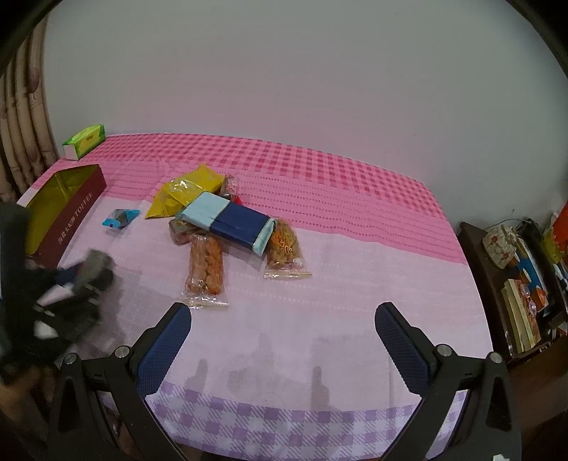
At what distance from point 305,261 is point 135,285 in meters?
0.219

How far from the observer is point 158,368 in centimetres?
6.4

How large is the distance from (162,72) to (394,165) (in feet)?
2.194

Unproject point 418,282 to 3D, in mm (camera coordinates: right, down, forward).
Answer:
(206, 63, 283)

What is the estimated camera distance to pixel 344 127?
46.3cm

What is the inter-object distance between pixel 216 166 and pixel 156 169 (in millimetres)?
131

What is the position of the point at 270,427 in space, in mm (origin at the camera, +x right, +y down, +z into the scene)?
(-12, 171, 145)

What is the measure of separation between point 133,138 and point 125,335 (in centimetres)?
58.1

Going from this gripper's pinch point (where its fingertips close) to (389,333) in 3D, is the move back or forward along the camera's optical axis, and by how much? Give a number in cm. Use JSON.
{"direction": "back", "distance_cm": 4.5}

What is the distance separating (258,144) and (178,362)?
48.5 cm

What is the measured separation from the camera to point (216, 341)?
196 mm

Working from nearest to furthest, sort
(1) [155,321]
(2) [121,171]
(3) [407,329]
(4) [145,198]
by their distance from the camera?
(3) [407,329] → (1) [155,321] → (4) [145,198] → (2) [121,171]

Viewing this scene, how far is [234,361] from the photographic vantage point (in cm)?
18.6

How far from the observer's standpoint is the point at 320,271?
0.274 metres

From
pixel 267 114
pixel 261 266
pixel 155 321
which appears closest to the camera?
pixel 155 321

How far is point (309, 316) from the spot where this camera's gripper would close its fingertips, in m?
0.115

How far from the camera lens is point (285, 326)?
21.9 cm

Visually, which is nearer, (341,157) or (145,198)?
(145,198)

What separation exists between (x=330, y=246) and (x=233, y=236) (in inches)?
5.40

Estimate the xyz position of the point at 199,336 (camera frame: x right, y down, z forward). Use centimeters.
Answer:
(-8.6, 9.8, 19.6)

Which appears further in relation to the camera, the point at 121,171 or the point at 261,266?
the point at 121,171

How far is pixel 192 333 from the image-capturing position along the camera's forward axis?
0.644 ft

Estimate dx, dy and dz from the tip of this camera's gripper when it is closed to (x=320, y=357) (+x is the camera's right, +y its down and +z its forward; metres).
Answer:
(0.037, 0.084, 0.071)

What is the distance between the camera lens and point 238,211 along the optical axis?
10.59 inches

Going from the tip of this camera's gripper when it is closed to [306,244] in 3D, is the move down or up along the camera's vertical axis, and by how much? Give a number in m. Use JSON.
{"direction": "up", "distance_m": 0.032}

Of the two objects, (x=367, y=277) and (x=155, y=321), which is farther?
(x=367, y=277)

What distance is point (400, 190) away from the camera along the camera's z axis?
1.501 ft
